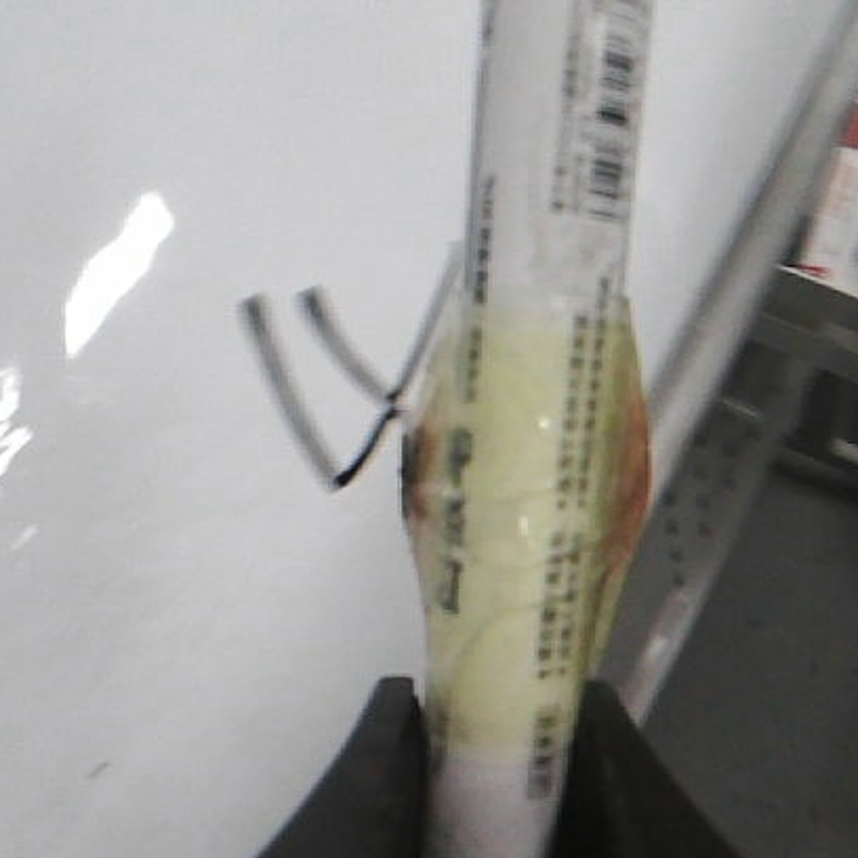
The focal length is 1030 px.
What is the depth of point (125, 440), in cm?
21.4
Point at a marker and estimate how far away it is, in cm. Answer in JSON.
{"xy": [524, 474], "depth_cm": 9.7}
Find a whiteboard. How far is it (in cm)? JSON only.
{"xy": [112, 629], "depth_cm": 21.4}
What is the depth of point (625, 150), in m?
0.09
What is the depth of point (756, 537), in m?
1.16
